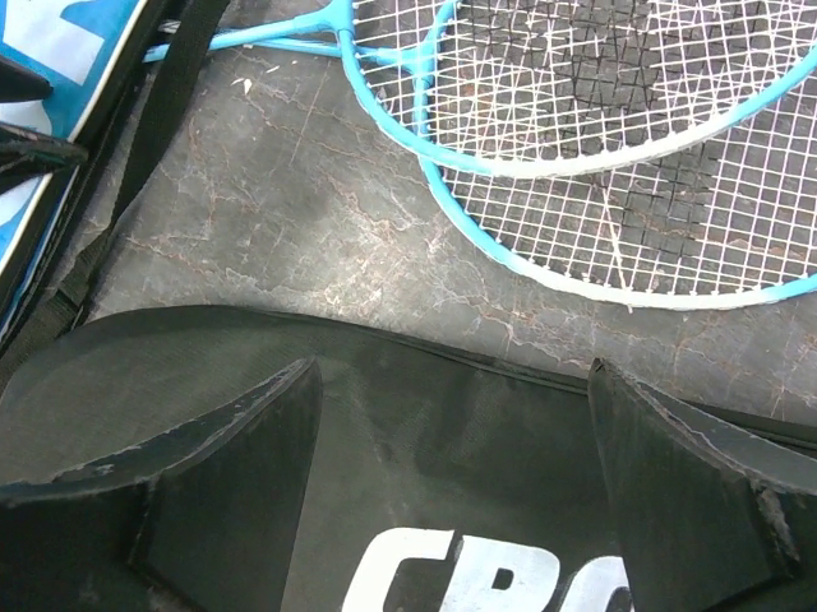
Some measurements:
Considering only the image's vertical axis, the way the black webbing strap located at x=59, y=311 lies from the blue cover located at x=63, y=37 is down.
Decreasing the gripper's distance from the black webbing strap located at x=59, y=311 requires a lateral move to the left.
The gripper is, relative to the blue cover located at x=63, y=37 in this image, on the right.
